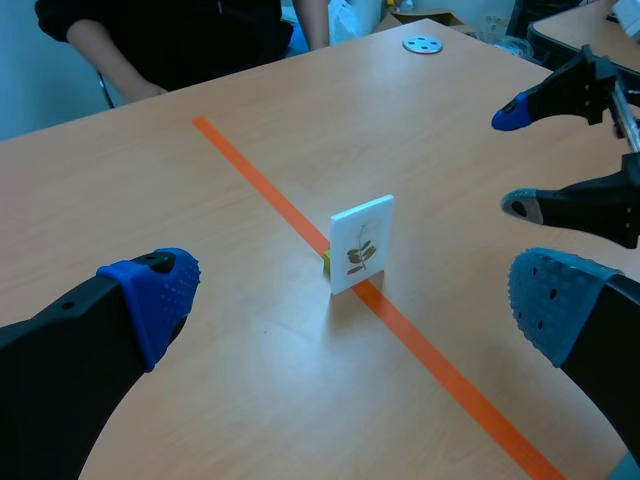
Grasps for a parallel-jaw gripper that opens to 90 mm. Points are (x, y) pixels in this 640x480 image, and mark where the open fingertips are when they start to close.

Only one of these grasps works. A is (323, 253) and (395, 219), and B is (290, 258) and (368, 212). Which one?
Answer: A

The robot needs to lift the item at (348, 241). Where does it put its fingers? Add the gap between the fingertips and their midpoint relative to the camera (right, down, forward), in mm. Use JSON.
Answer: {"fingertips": [[318, 246], [398, 223]], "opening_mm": 77, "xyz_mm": [32, -11, 343]}

